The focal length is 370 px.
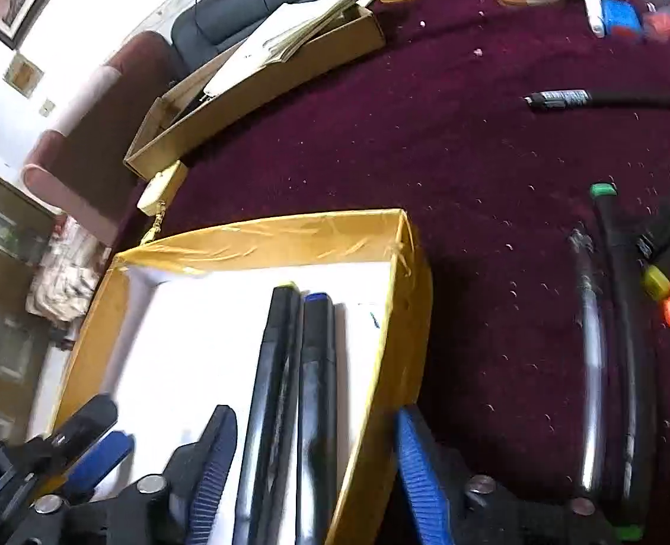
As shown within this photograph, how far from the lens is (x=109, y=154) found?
1.15 metres

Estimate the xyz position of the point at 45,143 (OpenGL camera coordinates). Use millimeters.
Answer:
(-977, 492, -911)

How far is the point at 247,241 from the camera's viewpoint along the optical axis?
195 mm

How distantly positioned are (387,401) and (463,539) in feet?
0.19

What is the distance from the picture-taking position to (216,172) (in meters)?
0.33

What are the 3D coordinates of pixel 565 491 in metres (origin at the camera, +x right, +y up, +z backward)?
(0.086, -0.075, -0.095)

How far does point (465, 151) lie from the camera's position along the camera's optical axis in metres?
0.20

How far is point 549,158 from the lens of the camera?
16.9cm

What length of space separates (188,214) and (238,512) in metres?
0.26

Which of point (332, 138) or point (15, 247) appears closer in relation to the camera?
point (332, 138)

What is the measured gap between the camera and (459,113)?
0.716 ft

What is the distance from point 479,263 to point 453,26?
0.28m

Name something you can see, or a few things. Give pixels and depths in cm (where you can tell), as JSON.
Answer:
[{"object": "black pen", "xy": [610, 98]}, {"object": "brown cardboard box", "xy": [259, 81], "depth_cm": 31.4}]

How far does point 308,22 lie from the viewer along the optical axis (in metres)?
0.29

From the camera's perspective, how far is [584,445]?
3.94 inches

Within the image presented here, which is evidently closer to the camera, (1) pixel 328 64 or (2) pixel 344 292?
(2) pixel 344 292

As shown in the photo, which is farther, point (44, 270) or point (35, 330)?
point (35, 330)

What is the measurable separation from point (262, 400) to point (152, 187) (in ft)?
1.00
